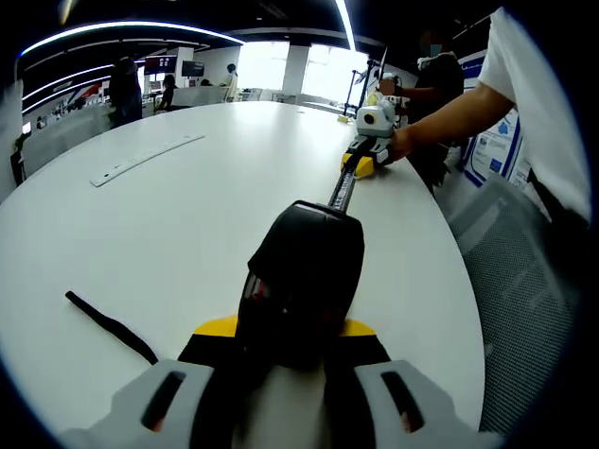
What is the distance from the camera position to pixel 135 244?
14.3 cm

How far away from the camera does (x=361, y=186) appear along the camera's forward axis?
335mm

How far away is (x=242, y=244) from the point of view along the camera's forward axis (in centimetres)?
17.6

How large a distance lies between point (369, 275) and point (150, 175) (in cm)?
33.0

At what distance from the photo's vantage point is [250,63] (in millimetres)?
4356

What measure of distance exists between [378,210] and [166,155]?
1.288ft

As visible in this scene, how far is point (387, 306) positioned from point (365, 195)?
0.202 m

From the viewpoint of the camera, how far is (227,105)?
1011 mm

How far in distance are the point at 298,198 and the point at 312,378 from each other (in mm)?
209

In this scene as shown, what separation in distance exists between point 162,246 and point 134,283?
4.6 cm

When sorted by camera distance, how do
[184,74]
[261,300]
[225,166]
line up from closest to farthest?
[261,300] → [225,166] → [184,74]

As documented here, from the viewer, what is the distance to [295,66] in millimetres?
4321

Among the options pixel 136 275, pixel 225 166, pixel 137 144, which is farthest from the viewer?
pixel 137 144

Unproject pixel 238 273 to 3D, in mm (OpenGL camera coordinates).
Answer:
(-48, -39, -151)

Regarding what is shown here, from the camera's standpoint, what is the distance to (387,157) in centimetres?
37.7

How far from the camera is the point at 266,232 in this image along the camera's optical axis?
7.72 inches

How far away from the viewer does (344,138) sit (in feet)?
2.231

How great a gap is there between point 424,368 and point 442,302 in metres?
0.082

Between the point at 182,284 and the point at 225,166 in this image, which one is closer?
the point at 182,284

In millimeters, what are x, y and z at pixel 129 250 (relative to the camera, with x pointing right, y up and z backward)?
(-158, -24, -135)

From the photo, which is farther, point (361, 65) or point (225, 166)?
point (361, 65)

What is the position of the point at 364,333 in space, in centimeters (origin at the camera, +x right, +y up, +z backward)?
(3.4, -5.5, -8.8)

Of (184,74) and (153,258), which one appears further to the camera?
(184,74)
